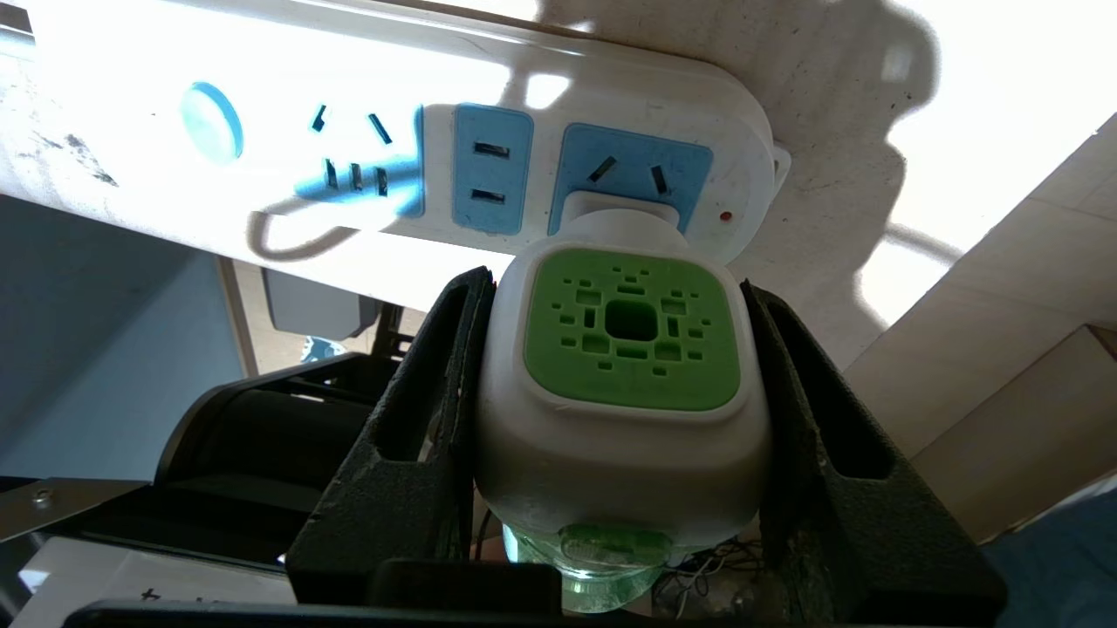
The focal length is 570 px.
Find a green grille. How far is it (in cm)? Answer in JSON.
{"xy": [630, 343], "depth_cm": 8.8}
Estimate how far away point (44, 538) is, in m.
0.334
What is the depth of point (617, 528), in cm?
8.6
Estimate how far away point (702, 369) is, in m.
0.087
